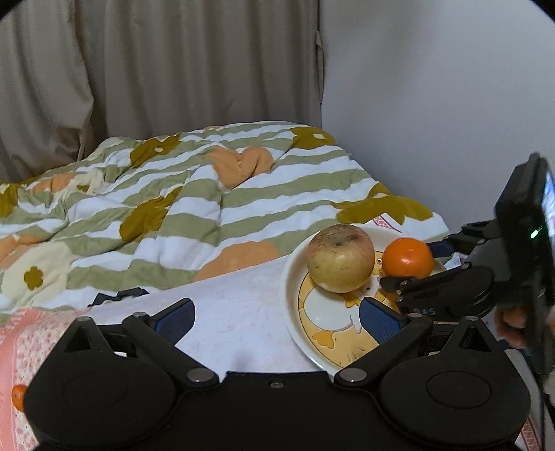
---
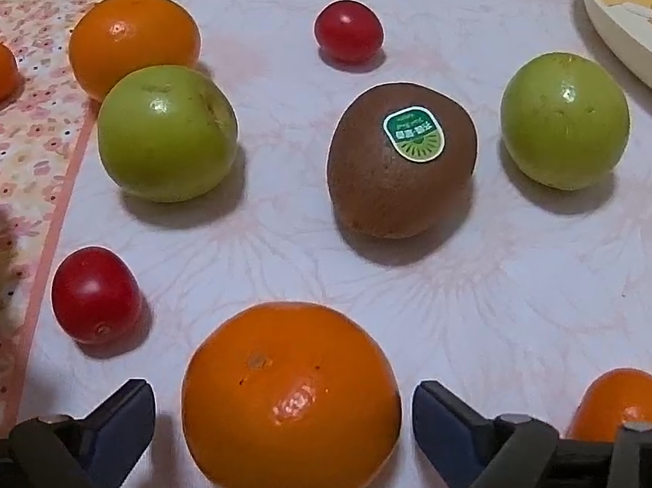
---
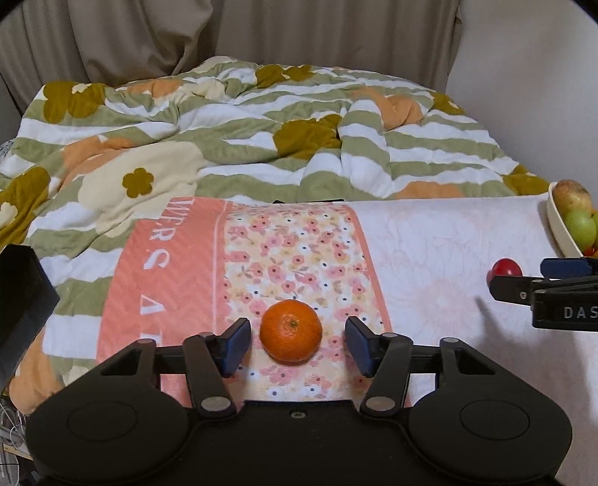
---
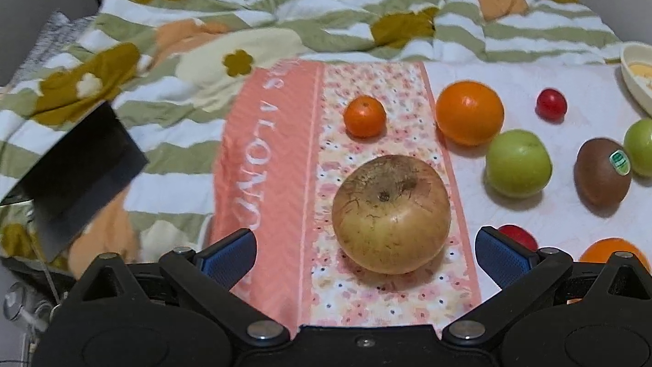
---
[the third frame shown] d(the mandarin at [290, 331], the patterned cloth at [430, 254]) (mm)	140
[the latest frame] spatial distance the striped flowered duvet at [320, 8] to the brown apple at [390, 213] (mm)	769
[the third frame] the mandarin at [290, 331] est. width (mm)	35
